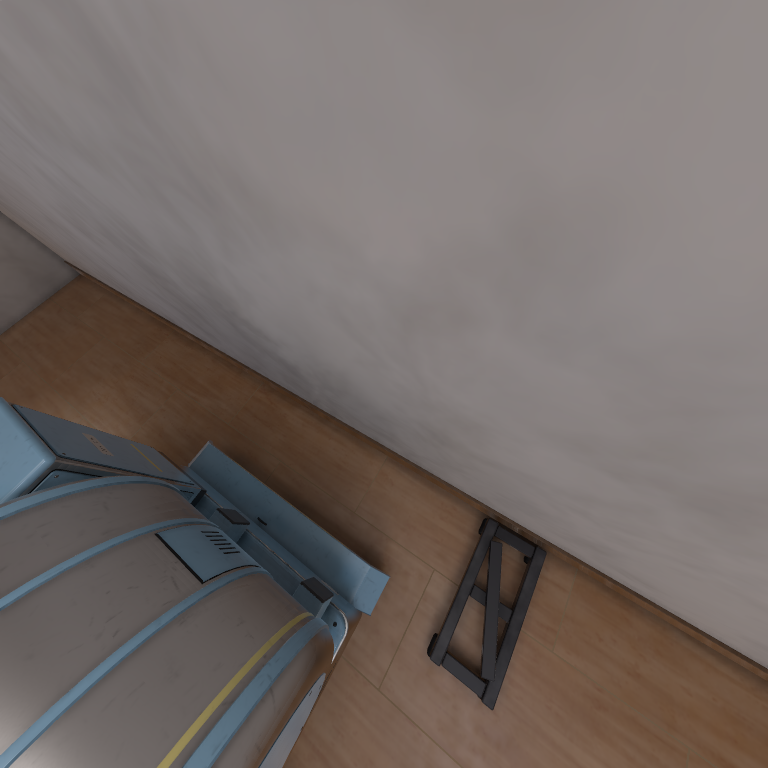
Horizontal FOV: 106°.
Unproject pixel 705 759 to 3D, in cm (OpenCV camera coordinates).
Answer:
(67.3, 78.6, 60.3)

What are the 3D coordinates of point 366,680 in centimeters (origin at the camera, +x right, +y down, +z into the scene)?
(-4.4, 74.7, 72.5)

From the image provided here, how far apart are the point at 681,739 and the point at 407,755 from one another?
59.3 cm

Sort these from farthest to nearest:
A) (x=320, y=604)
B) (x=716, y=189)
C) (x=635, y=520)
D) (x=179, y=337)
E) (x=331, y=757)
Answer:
(x=179, y=337) → (x=331, y=757) → (x=320, y=604) → (x=635, y=520) → (x=716, y=189)

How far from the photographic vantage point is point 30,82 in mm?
282

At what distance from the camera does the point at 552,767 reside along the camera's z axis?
623 millimetres

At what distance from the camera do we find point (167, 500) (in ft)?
1.632

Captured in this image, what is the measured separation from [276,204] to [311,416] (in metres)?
0.906

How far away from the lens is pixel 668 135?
0.095 metres

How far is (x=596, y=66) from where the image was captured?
0.300 ft

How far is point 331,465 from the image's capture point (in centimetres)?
98.4

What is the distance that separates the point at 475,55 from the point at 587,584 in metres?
1.045

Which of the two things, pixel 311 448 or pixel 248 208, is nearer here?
pixel 248 208

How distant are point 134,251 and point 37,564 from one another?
1.875 feet

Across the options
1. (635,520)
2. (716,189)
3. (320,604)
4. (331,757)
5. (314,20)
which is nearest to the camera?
(716,189)

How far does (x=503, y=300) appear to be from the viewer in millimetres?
187

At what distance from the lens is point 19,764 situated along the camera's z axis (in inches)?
8.95

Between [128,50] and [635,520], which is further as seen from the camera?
[635,520]

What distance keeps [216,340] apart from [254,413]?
0.984 ft

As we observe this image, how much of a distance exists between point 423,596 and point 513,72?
976mm

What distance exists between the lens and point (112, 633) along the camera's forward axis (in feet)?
0.976

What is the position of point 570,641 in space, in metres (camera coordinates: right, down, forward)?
(0.460, 0.635, 0.710)

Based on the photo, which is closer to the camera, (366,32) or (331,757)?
(366,32)
